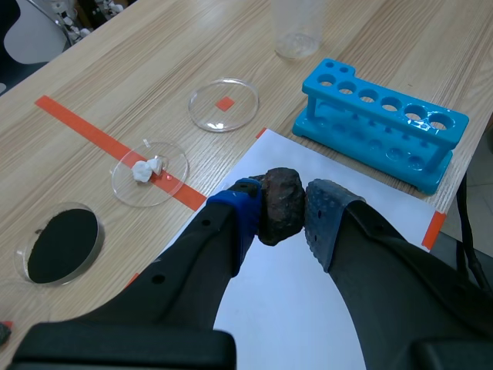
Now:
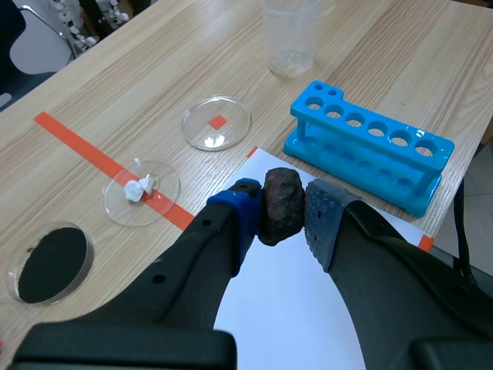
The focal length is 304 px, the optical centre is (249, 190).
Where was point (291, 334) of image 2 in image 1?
[307, 309]
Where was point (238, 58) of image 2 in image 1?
[243, 41]
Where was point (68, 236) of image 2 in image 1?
[78, 217]
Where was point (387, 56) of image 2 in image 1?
[393, 39]
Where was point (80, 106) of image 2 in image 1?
[83, 90]
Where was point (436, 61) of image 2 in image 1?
[442, 43]
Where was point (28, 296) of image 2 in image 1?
[37, 276]
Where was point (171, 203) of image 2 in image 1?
[180, 183]
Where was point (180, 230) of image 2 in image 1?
[190, 210]
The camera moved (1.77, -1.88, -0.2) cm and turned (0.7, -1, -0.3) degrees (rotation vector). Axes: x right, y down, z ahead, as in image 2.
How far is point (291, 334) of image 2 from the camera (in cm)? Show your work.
Match in image 1: (307, 309)
Lens distortion: small
Without the rotation = (307, 309) rotated by (-0.7, 1, 0.3) degrees = (312, 314)
Parallax in x = 312 - 291 = 21 px
Pixels from centre = 312 - 249 = 63 px
Depth = (focal length * move right - pixels from centre * move ahead) / parallax = (304 * 1.77 - 63 * (-0.2)) / 21 = (538.08 - (-12.6)) / 21 = 550.68 / 21 = 26.2 cm
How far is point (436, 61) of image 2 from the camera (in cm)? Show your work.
Match in image 1: (442, 43)
Lens distortion: small
Without the rotation = (442, 43) rotated by (-0.7, 1, 0.3) degrees = (449, 47)
Parallax in y = 47 - 61 = -14 px
Pixels from centre = 47 - 190 = -143 px
Depth = (focal length * move down - pixels from centre * move ahead) / parallax = (304 * (-1.88) - (-143) * (-0.2)) / (-14) = (-571.52 - 28.6) / (-14) = -600.12 / (-14) = 42.9 cm
